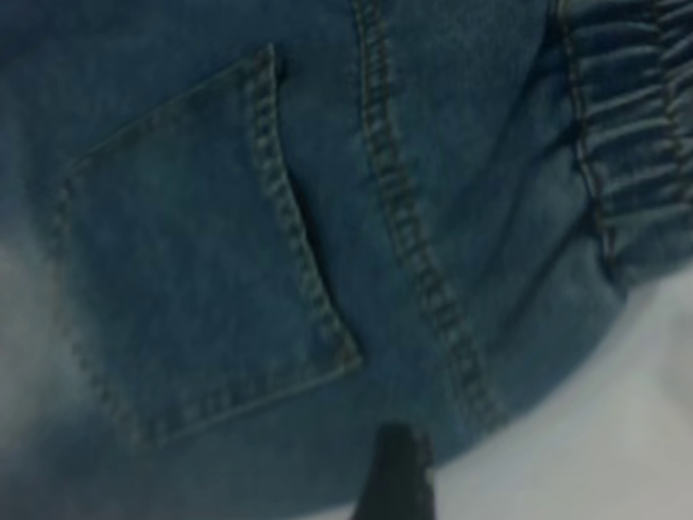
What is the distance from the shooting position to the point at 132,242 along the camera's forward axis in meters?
0.319

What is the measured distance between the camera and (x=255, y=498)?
0.290 m

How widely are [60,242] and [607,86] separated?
0.221 m

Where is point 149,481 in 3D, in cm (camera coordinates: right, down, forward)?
(-7.2, 8.1, 31.6)

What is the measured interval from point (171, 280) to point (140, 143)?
0.053 metres

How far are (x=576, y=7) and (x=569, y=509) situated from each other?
13.3 centimetres

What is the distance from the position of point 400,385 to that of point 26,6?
21.2cm

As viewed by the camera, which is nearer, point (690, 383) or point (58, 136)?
point (690, 383)

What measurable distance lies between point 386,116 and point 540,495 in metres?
0.116

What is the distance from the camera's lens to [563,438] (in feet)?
0.774

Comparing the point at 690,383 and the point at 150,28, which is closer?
the point at 690,383

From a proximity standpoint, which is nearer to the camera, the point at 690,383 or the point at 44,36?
the point at 690,383

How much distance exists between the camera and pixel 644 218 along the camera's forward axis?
8.34 inches

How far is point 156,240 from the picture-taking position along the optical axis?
0.312 meters

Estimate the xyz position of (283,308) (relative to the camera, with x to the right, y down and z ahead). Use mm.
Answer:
(-21, 16, 280)

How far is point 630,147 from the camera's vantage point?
0.213 m

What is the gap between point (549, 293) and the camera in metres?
0.227

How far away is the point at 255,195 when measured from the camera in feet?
0.934

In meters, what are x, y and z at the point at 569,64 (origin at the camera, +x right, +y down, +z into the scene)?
(0.057, -0.051, 0.223)

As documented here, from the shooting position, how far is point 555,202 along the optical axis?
0.224 m

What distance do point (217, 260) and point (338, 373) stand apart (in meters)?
0.061
